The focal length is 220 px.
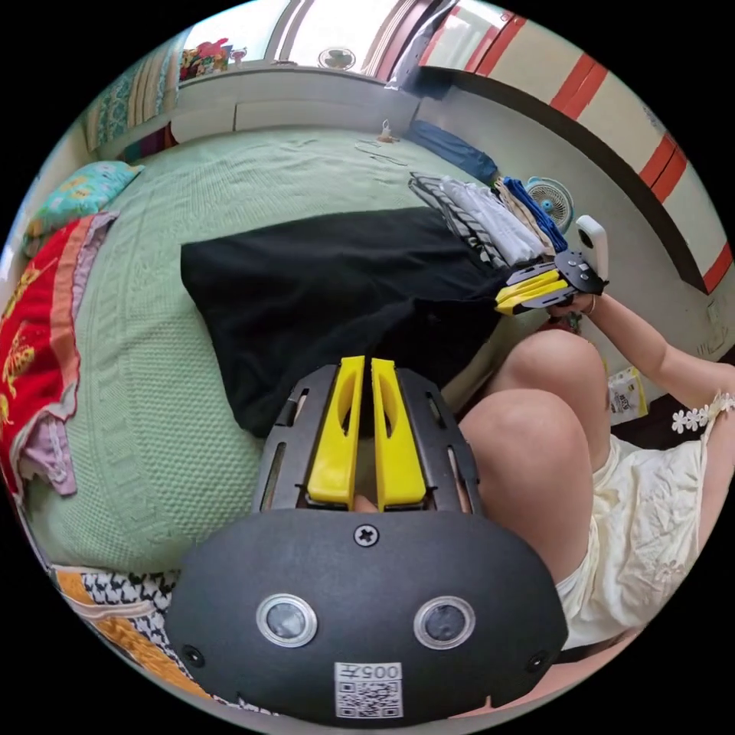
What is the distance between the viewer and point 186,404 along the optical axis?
18.1 cm

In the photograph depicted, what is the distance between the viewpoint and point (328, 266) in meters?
0.287

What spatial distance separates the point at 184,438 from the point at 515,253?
0.740 m

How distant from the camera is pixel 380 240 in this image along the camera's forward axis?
345 millimetres

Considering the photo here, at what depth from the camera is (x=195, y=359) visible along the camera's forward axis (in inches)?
7.83

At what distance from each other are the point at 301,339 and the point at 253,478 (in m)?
0.161

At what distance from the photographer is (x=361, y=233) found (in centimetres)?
33.7

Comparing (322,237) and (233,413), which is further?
(322,237)

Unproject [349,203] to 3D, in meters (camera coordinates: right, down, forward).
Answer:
(-0.042, -0.369, 0.380)

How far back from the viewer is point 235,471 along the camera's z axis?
179 mm

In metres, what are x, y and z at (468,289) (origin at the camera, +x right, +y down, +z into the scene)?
(0.183, -0.155, 0.356)

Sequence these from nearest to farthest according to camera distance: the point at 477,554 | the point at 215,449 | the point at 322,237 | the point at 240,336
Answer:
the point at 477,554, the point at 215,449, the point at 240,336, the point at 322,237

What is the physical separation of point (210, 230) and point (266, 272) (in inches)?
7.17

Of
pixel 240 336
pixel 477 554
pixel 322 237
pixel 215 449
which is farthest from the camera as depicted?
pixel 322 237

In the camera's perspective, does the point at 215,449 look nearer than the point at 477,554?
No

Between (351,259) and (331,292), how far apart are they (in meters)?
0.081

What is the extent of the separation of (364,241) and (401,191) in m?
0.344

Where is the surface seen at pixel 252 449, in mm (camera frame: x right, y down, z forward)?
(-118, 77, 192)

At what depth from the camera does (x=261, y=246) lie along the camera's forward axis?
25.3 centimetres

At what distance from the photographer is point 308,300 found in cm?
25.6

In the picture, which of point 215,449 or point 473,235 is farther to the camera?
point 473,235

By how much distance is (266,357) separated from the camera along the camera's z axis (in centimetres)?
22.1

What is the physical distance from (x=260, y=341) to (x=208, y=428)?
0.366 ft
